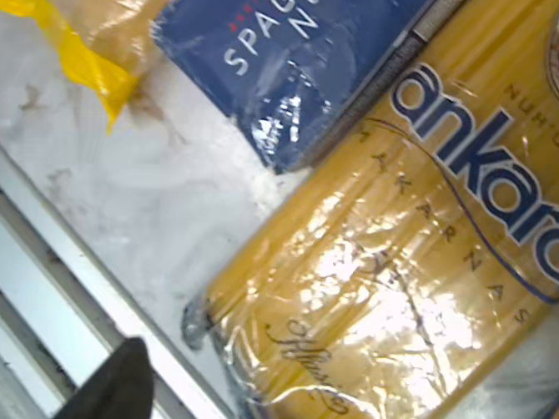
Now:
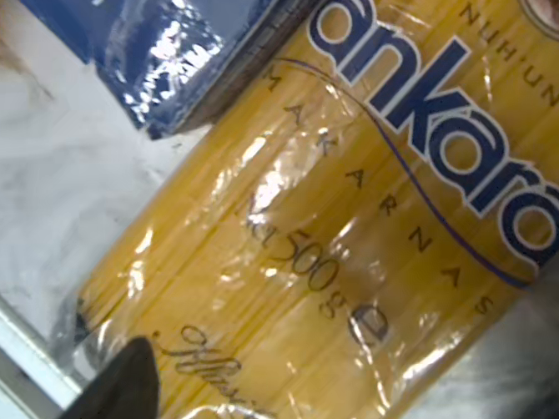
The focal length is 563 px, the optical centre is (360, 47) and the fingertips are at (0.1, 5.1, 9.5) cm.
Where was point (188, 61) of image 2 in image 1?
[304, 118]
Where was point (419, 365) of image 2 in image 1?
[469, 363]
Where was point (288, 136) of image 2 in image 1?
[374, 177]
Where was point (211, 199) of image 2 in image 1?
[313, 223]
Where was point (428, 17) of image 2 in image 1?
[480, 92]
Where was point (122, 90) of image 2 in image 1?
[255, 138]
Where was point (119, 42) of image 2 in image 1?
[255, 103]
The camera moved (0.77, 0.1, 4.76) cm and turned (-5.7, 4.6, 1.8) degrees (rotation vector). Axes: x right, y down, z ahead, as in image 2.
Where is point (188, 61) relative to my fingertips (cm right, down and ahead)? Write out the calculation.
Match in image 1: (304, 118)
Lens distortion: small
Without the rotation = (304, 118) rotated by (5.7, -4.6, -1.8) degrees = (260, 65)
Parallax in x = 260 − 188 = 72 px
Pixels from centre = 260 − 360 = -100 px
Depth = (focal length × move right − pixels from centre × move ahead) / parallax = (563 × 0.77 − (-100) × 4.76) / 72 = (433.51 − (-476)) / 72 = 909.51 / 72 = 12.6 cm
Right of the camera = (x − centre x) × depth / focal length = (188 − 360) × 12.6 / 563 = -3.8 cm
Down from the camera = (y − centre y) × depth / focal length = (61 − 47) × 12.6 / 563 = 0.3 cm
From the fingertips = (right, down, depth) − fingertips = (-3.8, 0.3, 12.6) − (0.1, 5.1, 9.5) = (-3.9, -4.8, 3.1) cm
Between the fingers? no
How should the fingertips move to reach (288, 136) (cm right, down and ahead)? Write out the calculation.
Match in image 1: (374, 177)
Lens distortion: small
Without the rotation = (374, 177) rotated by (5.7, -4.6, -1.8) degrees = (332, 119)
Parallax in x = 332 − 288 = 44 px
Pixels from centre = 332 − 360 = -28 px
Depth = (focal length × move right − pixels from centre × move ahead) / parallax = (563 × 0.77 − (-28) × 4.76) / 44 = (433.51 − (-133.28)) / 44 = 566.79 / 44 = 12.9 cm
Right of the camera = (x − centre x) × depth / focal length = (288 − 360) × 12.9 / 563 = -1.6 cm
Down from the camera = (y − centre y) × depth / focal length = (136 − 47) × 12.9 / 563 = 2.0 cm
From the fingertips = (right, down, depth) − fingertips = (-1.6, 2.0, 12.9) − (0.1, 5.1, 9.5) = (-1.7, -3.1, 3.4) cm
Between the fingers? no
